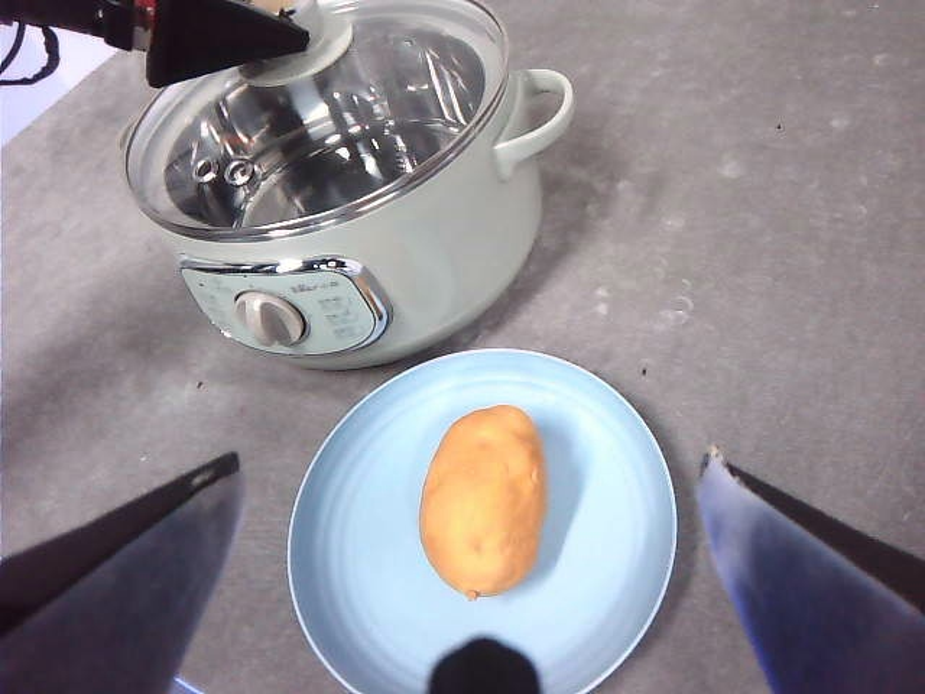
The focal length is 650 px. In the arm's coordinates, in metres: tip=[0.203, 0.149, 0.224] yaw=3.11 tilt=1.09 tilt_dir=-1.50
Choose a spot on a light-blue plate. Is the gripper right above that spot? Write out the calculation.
Light-blue plate: pixel (380, 618)
Spot straight below the gripper: below the picture
Offset right in the picture ~ -0.084 m
Offset up in the picture ~ 0.043 m
Picture right, in the arm's axes = (cos(yaw), sin(yaw)) = (cos(3.11), sin(3.11)) = (-1.000, 0.032)
Picture up, in the arm's axes = (-sin(yaw), cos(yaw)) = (-0.032, -1.000)
Move = offset right * picture right + offset up * picture up = -0.084 * (-1.000, 0.032) + 0.043 * (-0.032, -1.000) = (0.083, -0.046) m
Target = tip + move = (0.203, 0.149) + (0.083, -0.046) = (0.286, 0.103) m
Distance to move = sqrt(0.083**2 + (-0.046)**2) = 0.095 m
Lined up (within 0.02 m)? 0.095 >= 0.02, so no
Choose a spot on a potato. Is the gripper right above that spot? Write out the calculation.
Potato: pixel (483, 499)
Spot straight below the gripper: below the picture
Offset right in the picture ~ -0.022 m
Offset up in the picture ~ 0.074 m
Picture right, in the arm's axes = (cos(yaw), sin(yaw)) = (cos(3.11), sin(3.11)) = (-1.000, 0.032)
Picture up, in the arm's axes = (-sin(yaw), cos(yaw)) = (-0.032, -1.000)
Move = offset right * picture right + offset up * picture up = -0.022 * (-1.000, 0.032) + 0.074 * (-0.032, -1.000) = (0.020, -0.075) m
Target = tip + move = (0.203, 0.149) + (0.020, -0.075) = (0.223, 0.074) m
Distance to move = sqrt(0.020**2 + (-0.075)**2) = 0.078 m
Lined up (within 0.02 m)? 0.078 >= 0.02, so no
